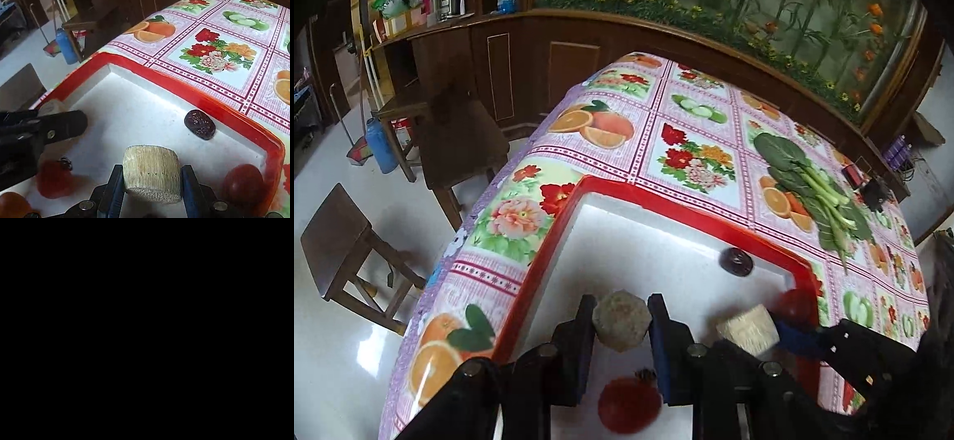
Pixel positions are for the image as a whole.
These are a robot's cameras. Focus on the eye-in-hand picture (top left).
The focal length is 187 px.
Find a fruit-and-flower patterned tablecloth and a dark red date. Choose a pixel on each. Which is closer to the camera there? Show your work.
Fruit-and-flower patterned tablecloth: at (216, 50), depth ≈ 22.0 cm
Dark red date: at (199, 125), depth ≈ 14.3 cm
Depths: 14.3 < 22.0
Closer: dark red date
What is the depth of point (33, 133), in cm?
7.8
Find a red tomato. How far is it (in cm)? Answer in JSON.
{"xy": [243, 184], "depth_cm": 10.1}
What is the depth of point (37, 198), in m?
0.14
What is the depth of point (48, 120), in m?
0.10
